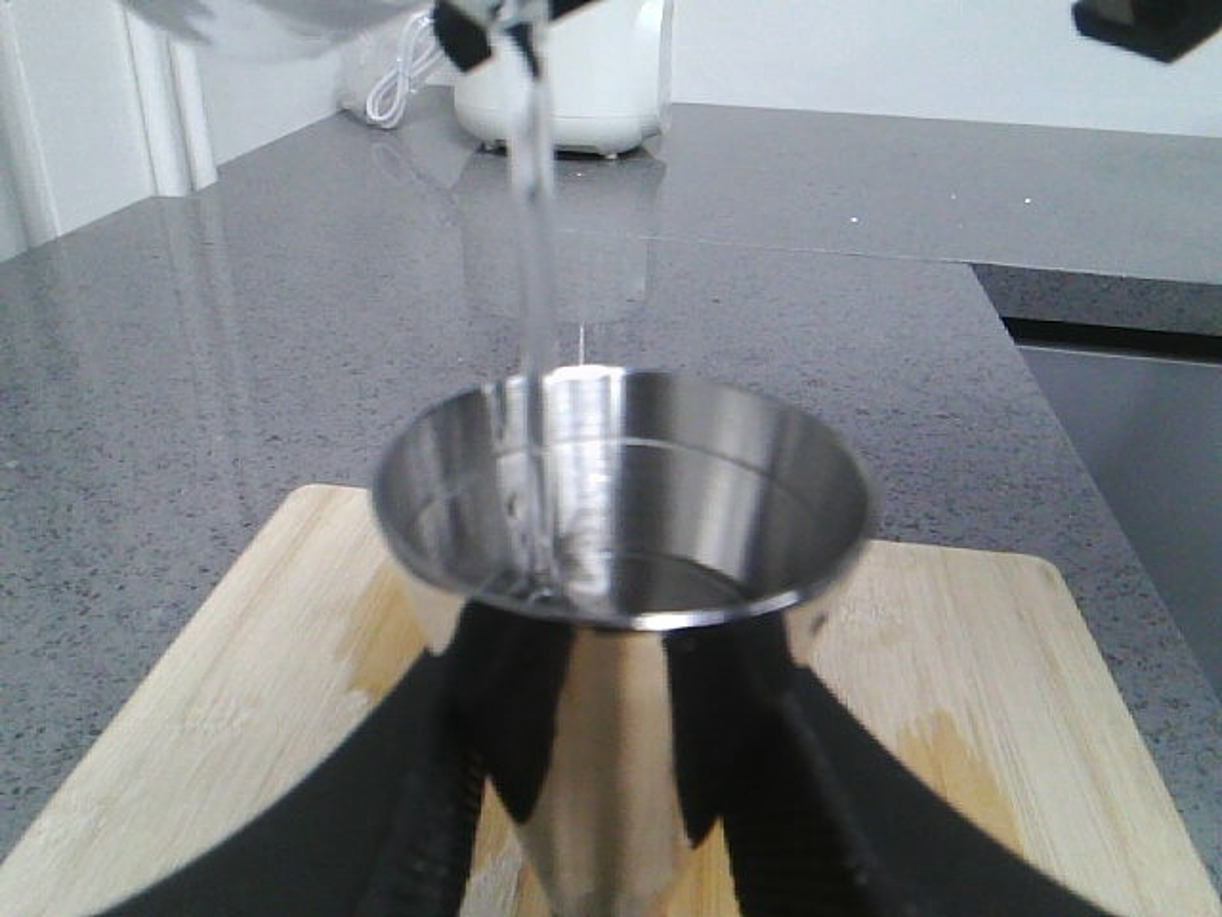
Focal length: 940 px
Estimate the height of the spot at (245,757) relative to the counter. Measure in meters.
about 0.019 m

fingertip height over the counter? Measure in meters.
about 0.131 m

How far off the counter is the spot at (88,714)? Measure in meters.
about 0.000 m

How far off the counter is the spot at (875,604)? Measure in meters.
about 0.018 m

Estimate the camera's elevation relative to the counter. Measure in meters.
about 0.215 m

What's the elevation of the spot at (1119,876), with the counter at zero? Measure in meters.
about 0.019 m

